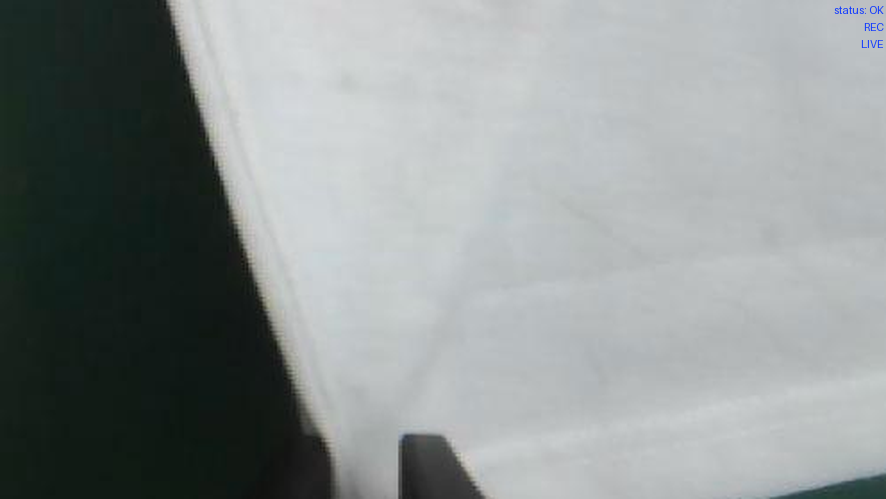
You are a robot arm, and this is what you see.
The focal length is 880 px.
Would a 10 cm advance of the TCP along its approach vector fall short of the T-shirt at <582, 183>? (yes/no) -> No
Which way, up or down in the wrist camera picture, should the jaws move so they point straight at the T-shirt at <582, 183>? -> Up
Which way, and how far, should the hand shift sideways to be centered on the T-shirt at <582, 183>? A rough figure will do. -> 4 cm right
